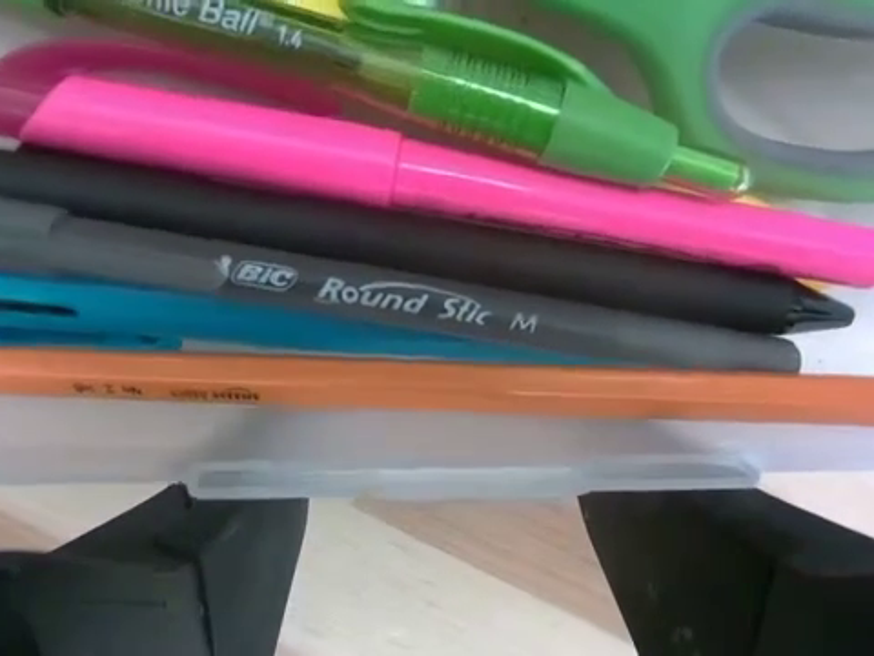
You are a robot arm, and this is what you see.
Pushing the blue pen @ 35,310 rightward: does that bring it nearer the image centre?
yes

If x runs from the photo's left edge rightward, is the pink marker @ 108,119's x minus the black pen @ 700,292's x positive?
no

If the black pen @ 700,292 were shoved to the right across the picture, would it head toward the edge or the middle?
the edge

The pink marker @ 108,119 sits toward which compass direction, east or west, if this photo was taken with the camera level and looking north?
west

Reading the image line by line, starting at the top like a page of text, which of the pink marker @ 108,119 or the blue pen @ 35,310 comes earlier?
the pink marker

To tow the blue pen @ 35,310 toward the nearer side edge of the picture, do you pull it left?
yes

